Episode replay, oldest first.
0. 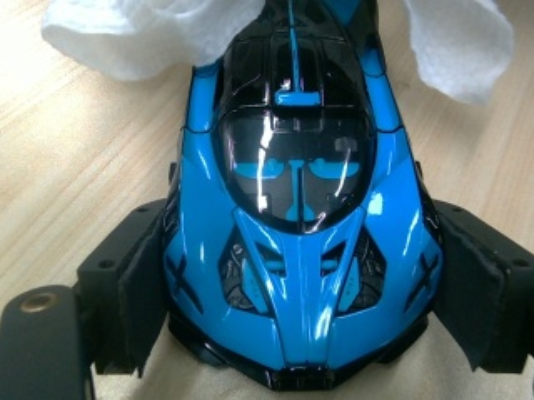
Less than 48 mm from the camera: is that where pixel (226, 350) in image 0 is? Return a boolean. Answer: False
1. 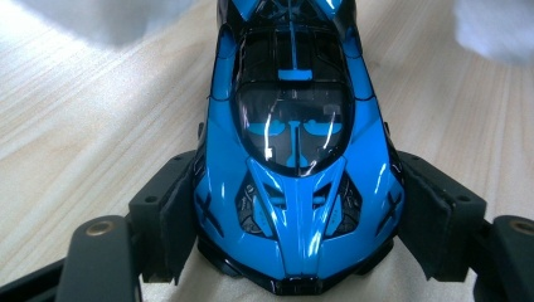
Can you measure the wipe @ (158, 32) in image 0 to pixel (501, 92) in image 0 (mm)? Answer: It's about 133 mm.
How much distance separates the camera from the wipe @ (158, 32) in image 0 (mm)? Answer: It's 105 mm away.
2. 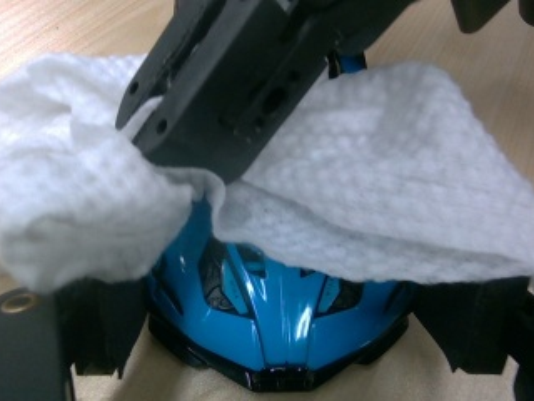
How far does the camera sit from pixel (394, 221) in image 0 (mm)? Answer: Roughly 87 mm from the viewpoint.
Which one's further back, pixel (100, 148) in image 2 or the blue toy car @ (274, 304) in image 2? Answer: It's the blue toy car @ (274, 304) in image 2.
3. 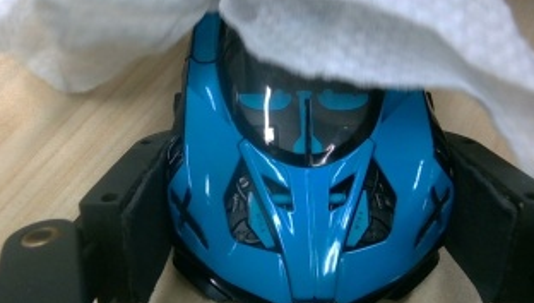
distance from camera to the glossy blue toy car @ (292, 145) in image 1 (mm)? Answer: The glossy blue toy car @ (292, 145) in image 1 sits about 91 mm away.
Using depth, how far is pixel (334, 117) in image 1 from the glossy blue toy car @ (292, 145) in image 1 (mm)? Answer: The distance is about 18 mm.
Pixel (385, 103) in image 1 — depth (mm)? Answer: Roughly 132 mm.
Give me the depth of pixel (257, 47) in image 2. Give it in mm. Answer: About 62 mm from the camera.
